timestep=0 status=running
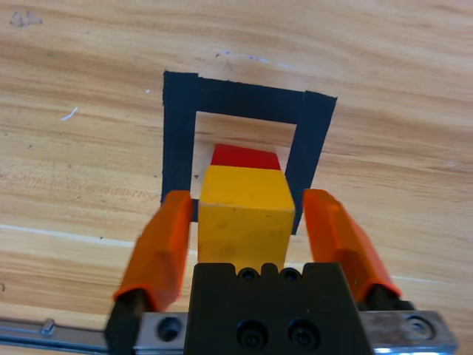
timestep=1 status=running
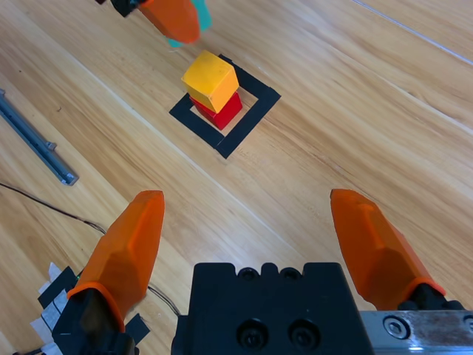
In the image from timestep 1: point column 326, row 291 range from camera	75 mm
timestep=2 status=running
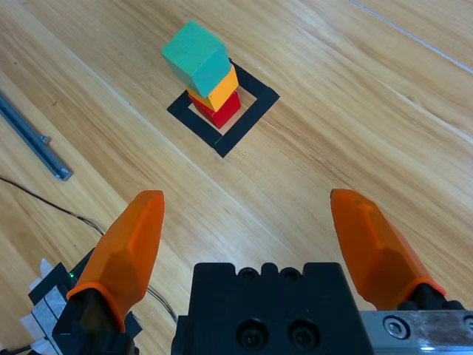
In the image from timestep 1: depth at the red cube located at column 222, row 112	323 mm
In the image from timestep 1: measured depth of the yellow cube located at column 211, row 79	282 mm
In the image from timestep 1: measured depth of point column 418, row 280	88 mm
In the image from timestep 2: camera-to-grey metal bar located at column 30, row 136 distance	378 mm
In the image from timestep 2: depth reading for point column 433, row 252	291 mm
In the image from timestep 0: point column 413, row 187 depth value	197 mm
